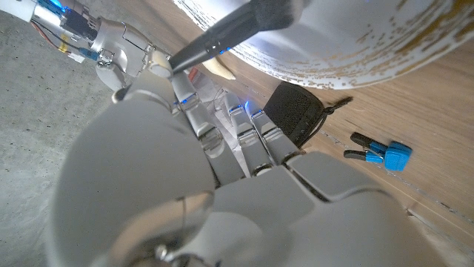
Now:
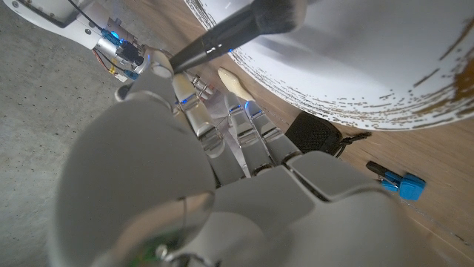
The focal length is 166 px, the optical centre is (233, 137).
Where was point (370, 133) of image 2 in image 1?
[351, 98]
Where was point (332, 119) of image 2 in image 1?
[307, 83]
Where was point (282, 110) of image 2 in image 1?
[262, 84]
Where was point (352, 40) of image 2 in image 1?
out of view
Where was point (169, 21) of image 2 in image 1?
out of view
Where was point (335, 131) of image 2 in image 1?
[316, 101]
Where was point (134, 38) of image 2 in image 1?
[84, 8]
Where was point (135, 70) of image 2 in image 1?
[93, 47]
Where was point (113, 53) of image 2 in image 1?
[59, 26]
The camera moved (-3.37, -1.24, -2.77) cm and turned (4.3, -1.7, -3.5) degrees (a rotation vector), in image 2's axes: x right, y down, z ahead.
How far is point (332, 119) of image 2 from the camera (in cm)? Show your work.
Match in image 1: (307, 83)
Lens distortion: small
With the camera's turn undone = (307, 83) rotated by (-4.3, 1.7, 3.5) degrees = (314, 101)
Disparity in x = 314 − 332 = -18 px
Pixels from centre = 314 − 233 = 81 px
Depth = (focal length × move right − pixels from centre × move ahead) / disparity = (166 × (-3.37) − 81 × (-2.77)) / (-18) = (-559.42 − (-224.37)) / (-18) = -335.05 / (-18) = 18.6 cm
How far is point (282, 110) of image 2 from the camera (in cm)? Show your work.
Match in image 1: (262, 84)
Lens distortion: small, but non-square pixels can throw off triangulation
Estimated depth ≈ 36.0 cm
